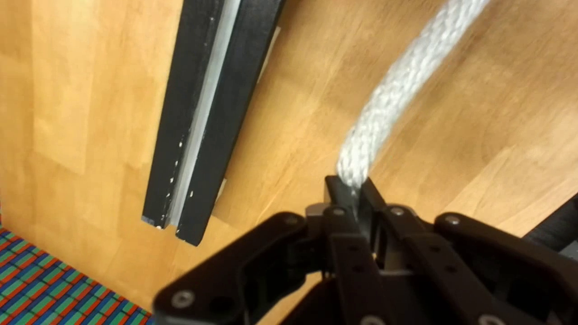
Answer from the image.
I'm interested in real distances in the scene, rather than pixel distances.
How far is pixel x=396, y=180 to pixel x=412, y=175?
=> 0.015 metres
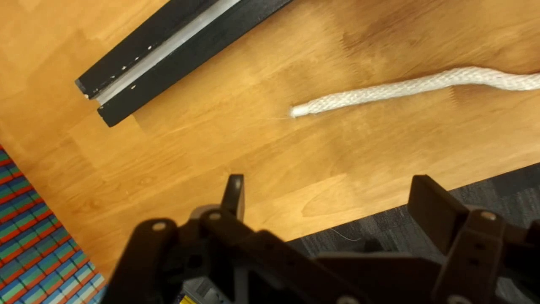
How far is pixel x=436, y=153 to pixel x=248, y=124?
A. 0.121 metres B. 0.231 metres
=> B. 0.231 metres
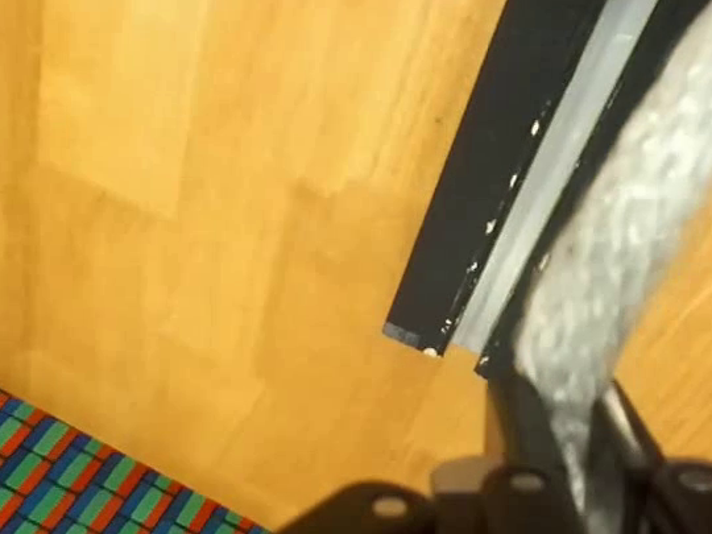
How far is pixel x=686, y=422 to pixel x=418, y=95?
A. 0.193 metres B. 0.390 metres
=> A. 0.193 metres
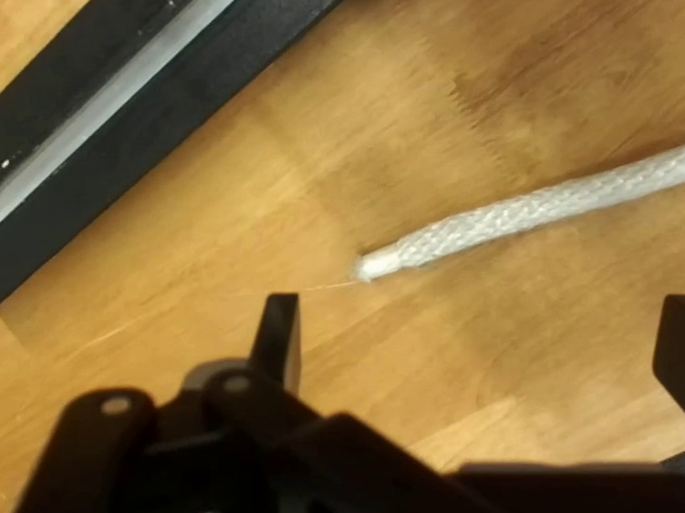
How far is pixel x=567, y=259 to pixel x=23, y=317?
A. 0.141 metres B. 0.212 metres C. 0.317 metres D. 0.476 metres
=> C. 0.317 metres
